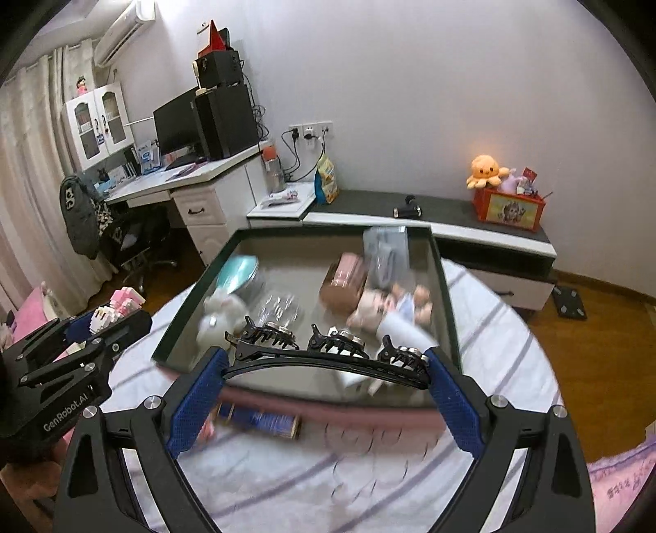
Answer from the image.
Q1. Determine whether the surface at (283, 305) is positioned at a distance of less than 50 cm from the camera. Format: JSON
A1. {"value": true}

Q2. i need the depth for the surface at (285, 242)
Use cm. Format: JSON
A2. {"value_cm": 36.7}

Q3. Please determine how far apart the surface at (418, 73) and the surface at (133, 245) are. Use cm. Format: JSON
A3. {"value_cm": 196.7}

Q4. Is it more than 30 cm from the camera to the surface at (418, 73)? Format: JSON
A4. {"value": true}

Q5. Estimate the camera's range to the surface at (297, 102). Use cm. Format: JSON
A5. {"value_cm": 108.2}

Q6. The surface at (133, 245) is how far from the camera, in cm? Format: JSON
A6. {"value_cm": 137.9}

